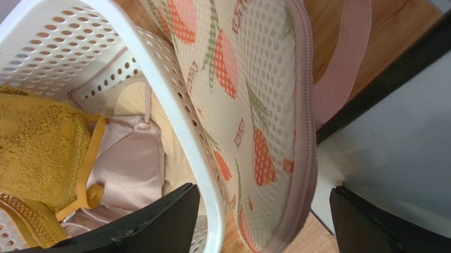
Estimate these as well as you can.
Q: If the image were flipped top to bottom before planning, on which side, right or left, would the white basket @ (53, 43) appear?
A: left
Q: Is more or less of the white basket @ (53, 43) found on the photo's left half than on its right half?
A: more
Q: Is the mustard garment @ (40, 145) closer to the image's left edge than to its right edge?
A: yes
